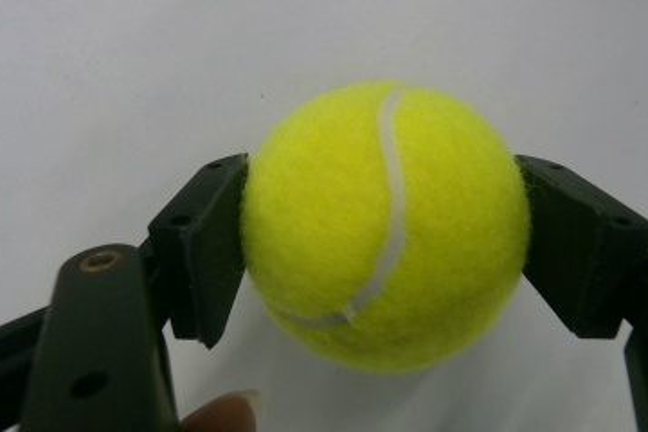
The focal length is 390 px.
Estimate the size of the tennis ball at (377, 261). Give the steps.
Actual size ≈ 6.8 cm
Edges: (360, 368), (408, 84)
Size in pixels = √((408 - 360)² + (368 - 84)²) = 288 px
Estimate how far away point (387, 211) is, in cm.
7.9
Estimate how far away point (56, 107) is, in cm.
14.0
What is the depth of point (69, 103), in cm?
14.1
